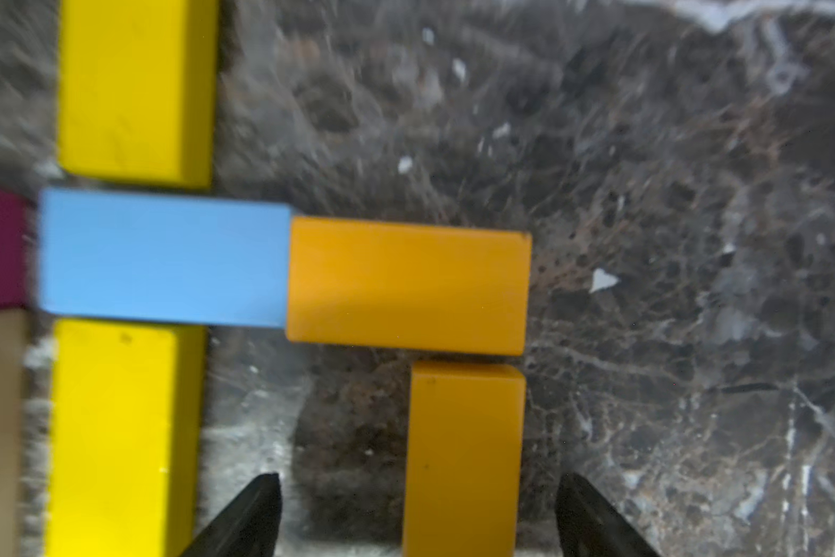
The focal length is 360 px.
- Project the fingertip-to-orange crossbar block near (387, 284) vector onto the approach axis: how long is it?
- 1.8 cm.
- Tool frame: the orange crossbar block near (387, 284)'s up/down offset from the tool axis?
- Up: 4.7 cm.
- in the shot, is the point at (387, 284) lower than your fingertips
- No.
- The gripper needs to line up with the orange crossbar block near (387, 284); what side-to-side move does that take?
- Left: 0.8 cm.
